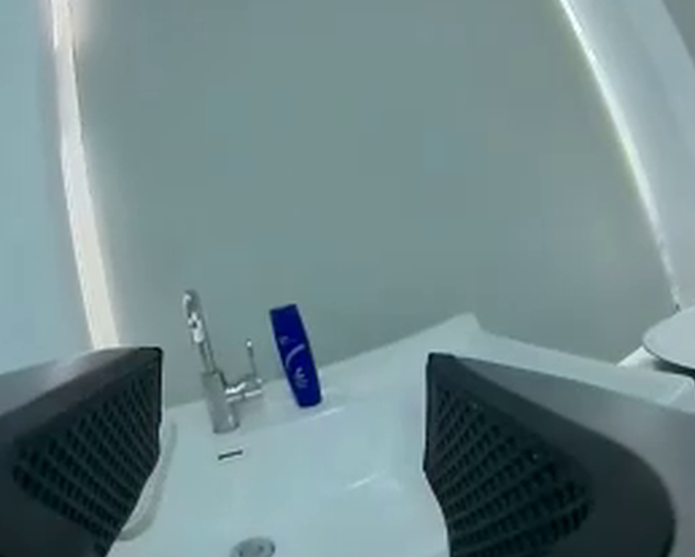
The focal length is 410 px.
Prompt: Which is further into the scene, the sink located at column 270, row 523 or the point at column 461, row 44?
Response: point at column 461, row 44

Prompt: Estimate how far from the lens the point at column 127, row 254 is. Measure in cm. Leave out the unit.
Response: 85.6

Prompt: The point at column 553, row 192 nearer to the lens than the point at column 84, row 176?
Response: no

Prompt: Measure the straight-line distance from the point at column 47, row 243 to the sink located at column 270, row 523. Measure in cm. Leave out the unit.
Response: 66.7

Prompt: Tell me the distance from the viewpoint to the point at column 359, row 369. Measure in cm. Leave out the unit.
Response: 80.1

Prompt: Depth estimate for the point at column 47, row 243, please. Measure in cm. Leave out the unit.
Response: 71.2

Prompt: At what distance from the camera does the point at column 30, row 22 appear, in cm? Leave out the unit.
Response: 65.6

